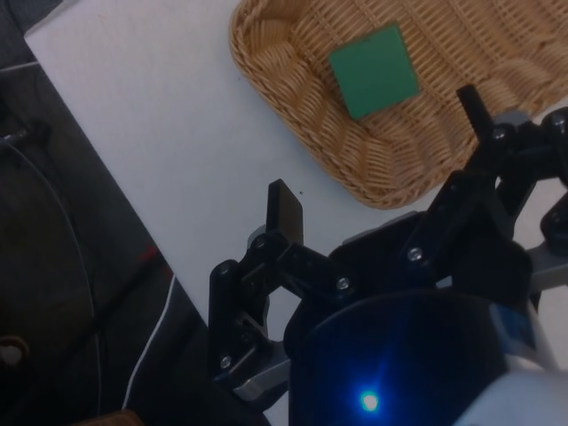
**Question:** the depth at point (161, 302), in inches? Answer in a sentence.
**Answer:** Point (161, 302) lies at roughly 57.5 inches from the camera.

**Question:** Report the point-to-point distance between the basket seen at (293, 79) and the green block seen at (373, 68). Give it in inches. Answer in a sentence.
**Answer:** A string stretched from the basket seen at (293, 79) to the green block seen at (373, 68) would measure 2.8 inches.

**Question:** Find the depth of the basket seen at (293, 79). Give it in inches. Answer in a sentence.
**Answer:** Measured from the camera, the basket seen at (293, 79) is 16.6 inches away.

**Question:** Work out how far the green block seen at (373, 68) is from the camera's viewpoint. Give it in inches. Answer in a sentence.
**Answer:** In camera coordinates, the green block seen at (373, 68) has a depth of 14.8 inches.

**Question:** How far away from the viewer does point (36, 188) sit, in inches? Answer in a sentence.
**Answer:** The scene depth at point (36, 188) is 59.1 inches.

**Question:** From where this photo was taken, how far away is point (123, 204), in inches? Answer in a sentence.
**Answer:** From the viewpoint of this photo, point (123, 204) is 55.7 inches away.

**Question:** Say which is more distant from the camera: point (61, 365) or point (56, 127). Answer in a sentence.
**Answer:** Between point (61, 365) and point (56, 127), the more distant from the lens is point (56, 127).

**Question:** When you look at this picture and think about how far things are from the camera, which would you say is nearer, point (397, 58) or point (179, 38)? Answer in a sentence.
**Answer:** In the comparison between point (397, 58) and point (179, 38), the closer to the camera is point (397, 58).

